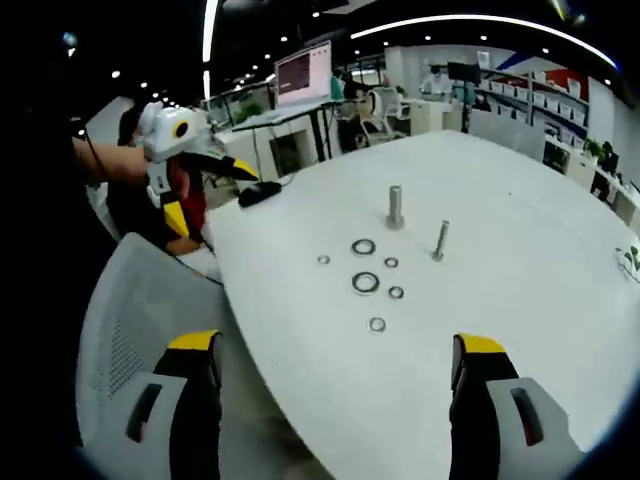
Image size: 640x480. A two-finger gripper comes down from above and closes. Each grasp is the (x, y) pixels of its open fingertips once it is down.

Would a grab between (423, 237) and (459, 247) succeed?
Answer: Yes

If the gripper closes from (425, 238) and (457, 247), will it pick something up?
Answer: Yes

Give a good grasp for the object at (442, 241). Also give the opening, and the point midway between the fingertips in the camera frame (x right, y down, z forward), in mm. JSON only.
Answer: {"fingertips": [[430, 239], [451, 246]], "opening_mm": 32, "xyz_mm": [154, -1, 259]}

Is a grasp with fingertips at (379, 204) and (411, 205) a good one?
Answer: Yes

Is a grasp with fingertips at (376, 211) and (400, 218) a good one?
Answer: No

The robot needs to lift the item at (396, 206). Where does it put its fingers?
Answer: [[382, 205], [407, 206]]

